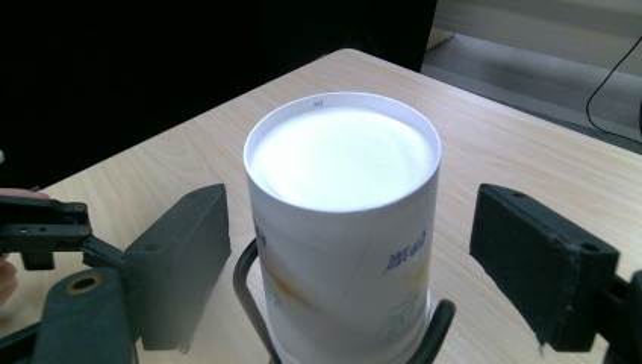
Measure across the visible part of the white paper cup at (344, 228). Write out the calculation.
Real span ≈ 5.2 cm
Edge pixels: (256, 228), (432, 228)
Span in pixels = 432 − 256 = 176 px
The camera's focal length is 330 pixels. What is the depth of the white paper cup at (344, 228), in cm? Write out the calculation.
Distance from the camera = focal length × real span / span in pixels = 330 × 5.2 / 176 = 9.8 cm
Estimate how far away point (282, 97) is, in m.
0.49
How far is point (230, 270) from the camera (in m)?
0.29
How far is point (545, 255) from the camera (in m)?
0.07
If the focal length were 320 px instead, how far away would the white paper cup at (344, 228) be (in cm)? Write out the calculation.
Distance from the camera = focal length × real span / span in pixels = 320 × 5.2 / 176 = 9.5 cm
